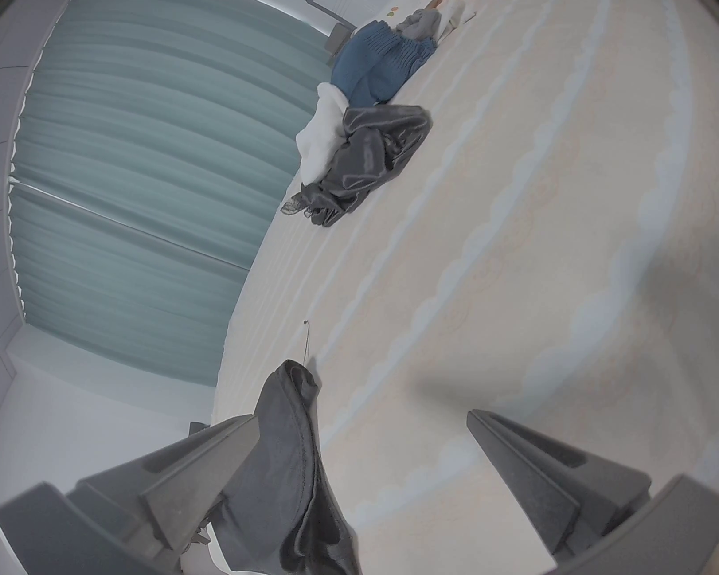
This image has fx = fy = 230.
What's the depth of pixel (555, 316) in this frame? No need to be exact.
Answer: 80mm
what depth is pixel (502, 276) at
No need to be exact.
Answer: 108mm
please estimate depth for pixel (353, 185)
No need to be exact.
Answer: 271mm
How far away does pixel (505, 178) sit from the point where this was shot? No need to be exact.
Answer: 123mm
